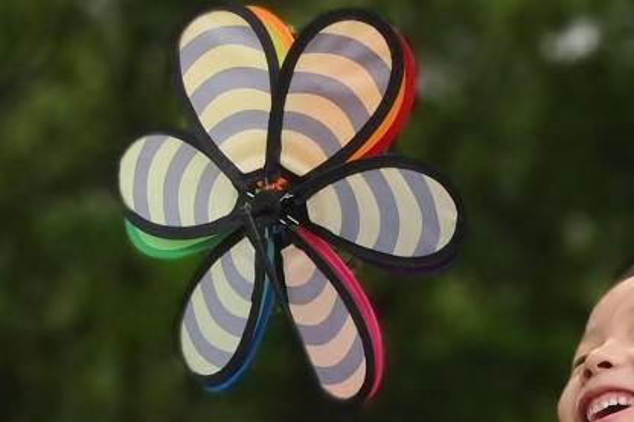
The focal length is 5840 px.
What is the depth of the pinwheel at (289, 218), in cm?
401.3
